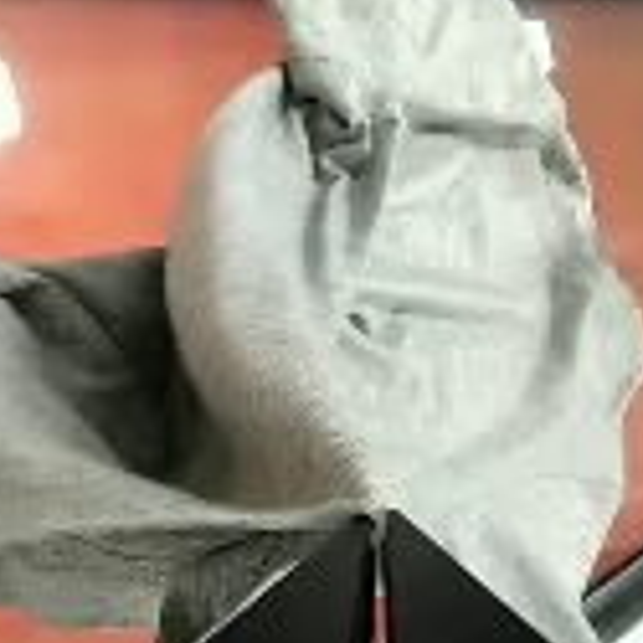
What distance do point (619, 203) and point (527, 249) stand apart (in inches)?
5.04

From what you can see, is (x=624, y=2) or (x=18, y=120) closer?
(x=18, y=120)

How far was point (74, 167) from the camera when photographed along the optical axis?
489mm

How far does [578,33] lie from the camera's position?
755mm

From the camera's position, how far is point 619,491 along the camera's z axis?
0.706 m

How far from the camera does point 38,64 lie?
0.483m

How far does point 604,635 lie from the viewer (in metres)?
0.727

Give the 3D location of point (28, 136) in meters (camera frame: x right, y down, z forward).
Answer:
(-0.111, -0.070, 0.476)

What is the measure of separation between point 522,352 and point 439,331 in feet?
0.216

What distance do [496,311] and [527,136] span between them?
103 mm

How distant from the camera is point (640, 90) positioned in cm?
80.0

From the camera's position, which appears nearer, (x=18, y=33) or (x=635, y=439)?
(x=18, y=33)

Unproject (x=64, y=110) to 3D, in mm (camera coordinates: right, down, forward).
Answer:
(-100, -82, 489)

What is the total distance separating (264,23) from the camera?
0.570 m

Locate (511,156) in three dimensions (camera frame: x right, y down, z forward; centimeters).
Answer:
(10.4, -9.0, 67.6)

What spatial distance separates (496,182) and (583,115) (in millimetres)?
119

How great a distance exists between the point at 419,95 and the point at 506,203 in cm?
8.8

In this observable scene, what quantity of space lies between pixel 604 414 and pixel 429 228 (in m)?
0.166

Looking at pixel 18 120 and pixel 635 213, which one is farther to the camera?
pixel 635 213

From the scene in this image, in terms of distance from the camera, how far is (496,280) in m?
0.652

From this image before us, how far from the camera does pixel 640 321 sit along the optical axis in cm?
74.0
